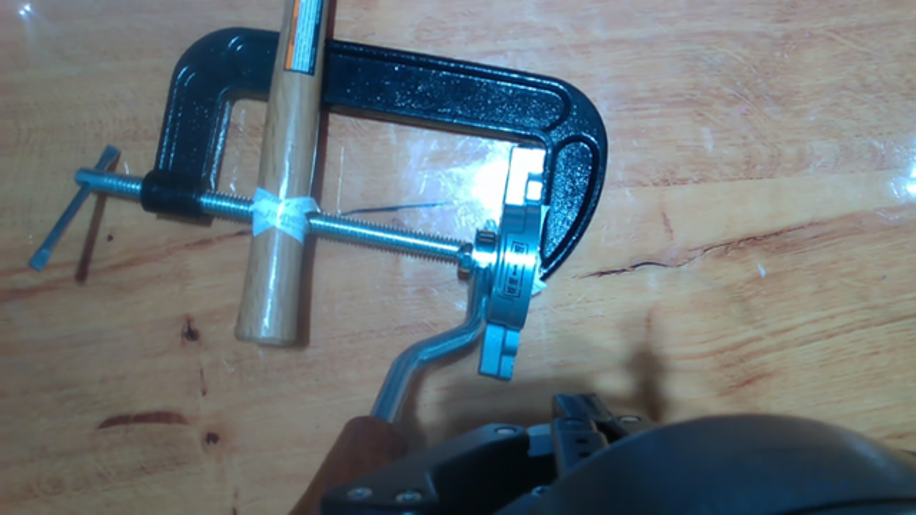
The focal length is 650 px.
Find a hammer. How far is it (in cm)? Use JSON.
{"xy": [268, 312], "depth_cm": 39.0}
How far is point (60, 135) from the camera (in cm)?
45.2
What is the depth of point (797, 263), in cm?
43.9
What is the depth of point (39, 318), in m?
0.450
